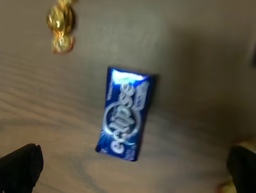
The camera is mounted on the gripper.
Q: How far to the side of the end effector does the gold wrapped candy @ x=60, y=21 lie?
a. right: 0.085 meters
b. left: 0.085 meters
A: b.
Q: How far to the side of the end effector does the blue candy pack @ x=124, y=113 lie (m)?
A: left: 0.018 meters
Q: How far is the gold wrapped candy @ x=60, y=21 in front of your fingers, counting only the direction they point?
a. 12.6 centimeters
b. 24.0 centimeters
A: a.
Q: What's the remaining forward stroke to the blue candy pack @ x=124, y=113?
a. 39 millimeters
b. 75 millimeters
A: b.
